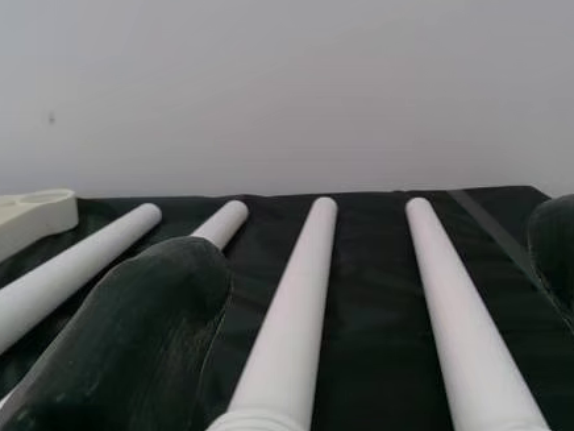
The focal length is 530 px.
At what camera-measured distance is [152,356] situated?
0.069 m

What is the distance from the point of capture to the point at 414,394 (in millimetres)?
292

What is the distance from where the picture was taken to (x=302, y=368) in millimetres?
273

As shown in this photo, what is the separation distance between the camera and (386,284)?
17.15 inches

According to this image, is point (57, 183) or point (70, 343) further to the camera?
point (57, 183)

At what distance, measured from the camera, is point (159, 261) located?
82 mm

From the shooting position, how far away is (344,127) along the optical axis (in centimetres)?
56.5

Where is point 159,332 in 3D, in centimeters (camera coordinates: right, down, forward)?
(-1.6, 1.5, 7.2)

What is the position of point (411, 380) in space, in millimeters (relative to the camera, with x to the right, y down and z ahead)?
(73, 95, 307)

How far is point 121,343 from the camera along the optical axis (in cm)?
6.6

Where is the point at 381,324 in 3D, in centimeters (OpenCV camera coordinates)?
(6.6, 7.6, 37.0)

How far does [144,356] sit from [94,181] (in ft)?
1.878

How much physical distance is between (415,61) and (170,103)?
10.41 inches

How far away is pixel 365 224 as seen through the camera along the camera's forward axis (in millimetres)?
568

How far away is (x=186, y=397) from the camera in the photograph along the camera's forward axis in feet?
0.267

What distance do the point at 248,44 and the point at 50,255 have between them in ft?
0.933

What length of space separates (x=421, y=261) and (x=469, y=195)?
0.741ft

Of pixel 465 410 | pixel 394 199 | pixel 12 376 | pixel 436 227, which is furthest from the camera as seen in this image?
pixel 394 199

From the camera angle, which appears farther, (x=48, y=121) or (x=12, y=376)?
(x=48, y=121)

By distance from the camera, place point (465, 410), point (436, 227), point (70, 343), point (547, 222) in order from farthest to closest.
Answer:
point (436, 227), point (465, 410), point (547, 222), point (70, 343)

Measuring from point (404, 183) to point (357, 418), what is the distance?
34.2cm

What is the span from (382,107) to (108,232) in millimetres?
300
